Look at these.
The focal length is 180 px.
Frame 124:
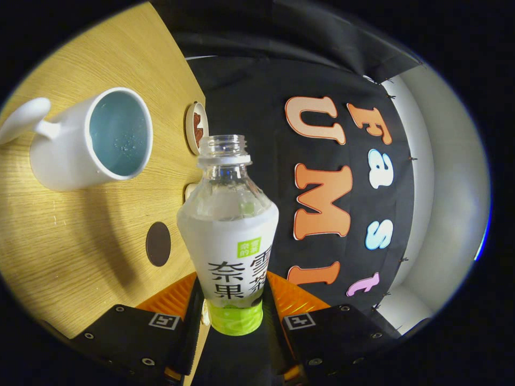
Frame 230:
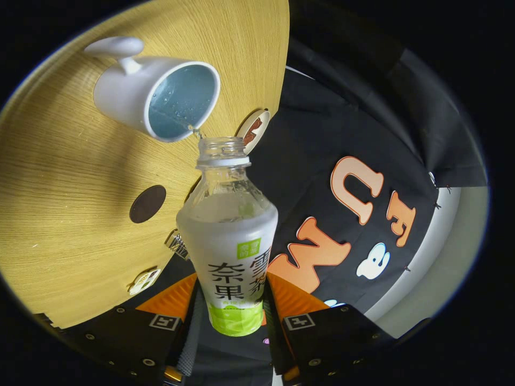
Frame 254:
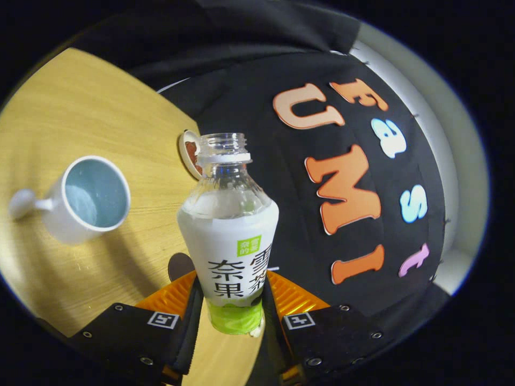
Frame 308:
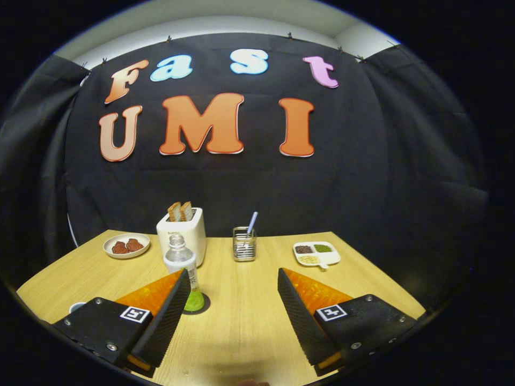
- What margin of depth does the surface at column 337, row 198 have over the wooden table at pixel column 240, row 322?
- About 0.495 metres
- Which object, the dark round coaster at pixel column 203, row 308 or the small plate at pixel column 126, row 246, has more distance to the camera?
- The small plate
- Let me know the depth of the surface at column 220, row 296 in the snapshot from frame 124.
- About 0.101 metres
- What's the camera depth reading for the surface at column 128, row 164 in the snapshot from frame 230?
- About 0.231 metres
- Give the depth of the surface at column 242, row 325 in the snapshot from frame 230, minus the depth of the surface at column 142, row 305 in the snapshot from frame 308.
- 0.047 metres
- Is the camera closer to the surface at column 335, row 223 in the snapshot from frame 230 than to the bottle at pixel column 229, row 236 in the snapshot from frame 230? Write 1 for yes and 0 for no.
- 0
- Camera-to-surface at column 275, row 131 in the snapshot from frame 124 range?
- About 0.744 metres
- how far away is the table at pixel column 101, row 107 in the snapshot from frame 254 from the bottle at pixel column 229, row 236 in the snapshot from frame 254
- About 0.437 metres
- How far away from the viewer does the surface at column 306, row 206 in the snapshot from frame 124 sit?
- About 0.732 metres
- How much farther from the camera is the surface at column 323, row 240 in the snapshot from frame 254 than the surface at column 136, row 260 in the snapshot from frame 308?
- 0.227 metres
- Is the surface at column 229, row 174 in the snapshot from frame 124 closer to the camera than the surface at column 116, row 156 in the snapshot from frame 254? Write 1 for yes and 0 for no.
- 1
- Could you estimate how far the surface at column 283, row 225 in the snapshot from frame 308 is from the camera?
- About 0.757 metres
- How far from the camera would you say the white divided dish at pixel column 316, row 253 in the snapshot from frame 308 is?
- About 0.551 metres
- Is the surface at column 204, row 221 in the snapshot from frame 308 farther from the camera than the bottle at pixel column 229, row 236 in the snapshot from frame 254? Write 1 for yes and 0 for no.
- 1
